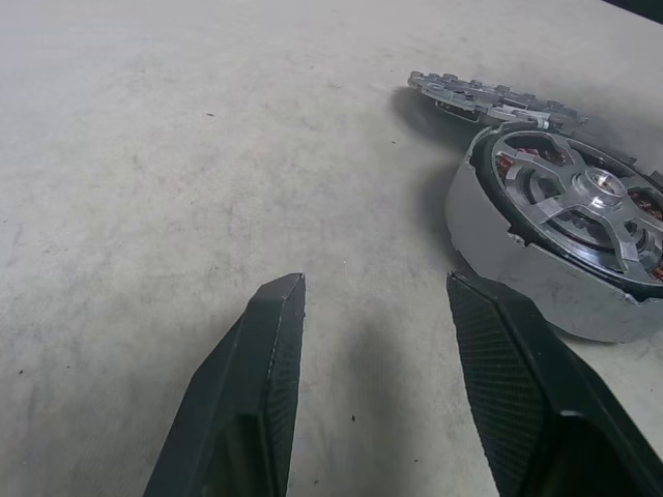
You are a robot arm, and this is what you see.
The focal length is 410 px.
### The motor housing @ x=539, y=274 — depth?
about 12.6 cm

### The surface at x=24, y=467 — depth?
about 8.4 cm

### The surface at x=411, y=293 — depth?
about 13.2 cm

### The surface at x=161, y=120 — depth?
about 16.8 cm

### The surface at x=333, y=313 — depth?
about 12.2 cm

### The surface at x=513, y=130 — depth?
about 16.0 cm

